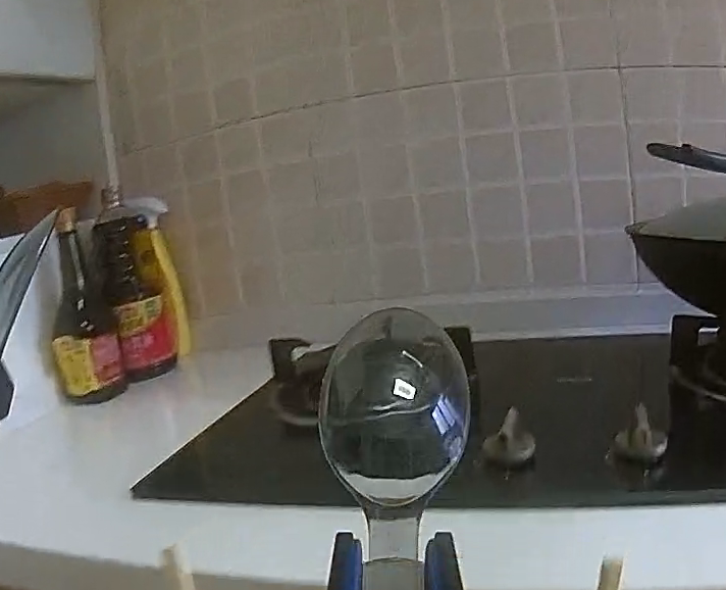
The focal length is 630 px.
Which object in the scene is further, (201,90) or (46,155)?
(46,155)

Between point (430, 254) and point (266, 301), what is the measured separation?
27.1cm

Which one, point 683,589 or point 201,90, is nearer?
point 683,589

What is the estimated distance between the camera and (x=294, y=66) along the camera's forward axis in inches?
35.27

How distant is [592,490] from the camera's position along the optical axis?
0.384 meters

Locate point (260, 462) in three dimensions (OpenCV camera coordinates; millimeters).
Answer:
(-89, 142, 519)

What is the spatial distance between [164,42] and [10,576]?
82.6 cm

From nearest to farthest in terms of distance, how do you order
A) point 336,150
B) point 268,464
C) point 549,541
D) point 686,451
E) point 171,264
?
point 549,541
point 686,451
point 268,464
point 336,150
point 171,264

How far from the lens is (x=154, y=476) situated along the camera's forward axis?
517 millimetres

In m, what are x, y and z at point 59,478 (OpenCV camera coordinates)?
(-0.305, 0.170, 0.553)

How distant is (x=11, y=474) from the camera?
23.02 inches

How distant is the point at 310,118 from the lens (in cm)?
90.4

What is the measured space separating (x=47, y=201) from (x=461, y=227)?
2.045 feet

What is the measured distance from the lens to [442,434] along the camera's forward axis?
0.129 metres

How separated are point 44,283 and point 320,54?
515 millimetres

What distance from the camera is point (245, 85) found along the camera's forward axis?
924 mm

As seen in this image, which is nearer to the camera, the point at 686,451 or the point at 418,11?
the point at 686,451

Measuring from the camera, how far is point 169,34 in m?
0.943

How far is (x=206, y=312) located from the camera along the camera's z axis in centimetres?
101.6

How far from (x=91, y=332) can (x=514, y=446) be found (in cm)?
59.7

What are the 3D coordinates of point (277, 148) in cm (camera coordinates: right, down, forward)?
(-12.8, -22.3, 92.8)

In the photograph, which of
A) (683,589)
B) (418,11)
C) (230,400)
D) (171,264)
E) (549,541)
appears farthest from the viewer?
(171,264)

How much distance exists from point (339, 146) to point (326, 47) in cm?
15.3
